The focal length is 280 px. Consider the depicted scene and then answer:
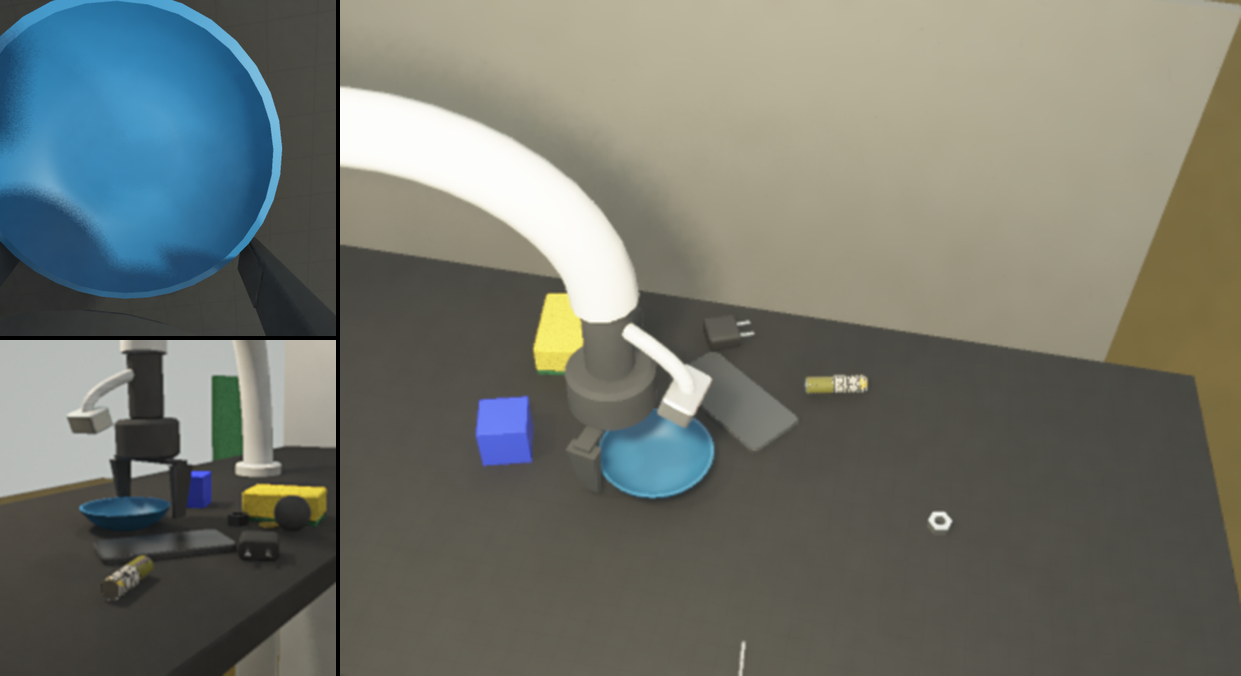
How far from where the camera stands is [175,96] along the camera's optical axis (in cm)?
11.1

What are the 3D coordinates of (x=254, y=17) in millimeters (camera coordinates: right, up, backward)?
(33, 58, -108)

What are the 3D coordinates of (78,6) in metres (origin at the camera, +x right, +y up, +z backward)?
(-0.027, 0.048, -0.081)

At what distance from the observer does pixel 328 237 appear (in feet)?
0.461

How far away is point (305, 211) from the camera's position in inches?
5.33

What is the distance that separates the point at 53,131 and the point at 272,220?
110 mm

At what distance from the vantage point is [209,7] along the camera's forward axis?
10.6cm

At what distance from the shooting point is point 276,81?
0.379 ft

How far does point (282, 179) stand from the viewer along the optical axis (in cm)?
13.0

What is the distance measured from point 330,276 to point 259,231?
0.048 m

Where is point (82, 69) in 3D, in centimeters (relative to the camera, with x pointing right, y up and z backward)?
(-3.3, 3.7, -10.4)

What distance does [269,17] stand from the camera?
0.354ft

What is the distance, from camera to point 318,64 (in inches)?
4.49

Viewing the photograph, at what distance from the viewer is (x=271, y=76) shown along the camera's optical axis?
0.115m

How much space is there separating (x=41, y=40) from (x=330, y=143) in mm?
123
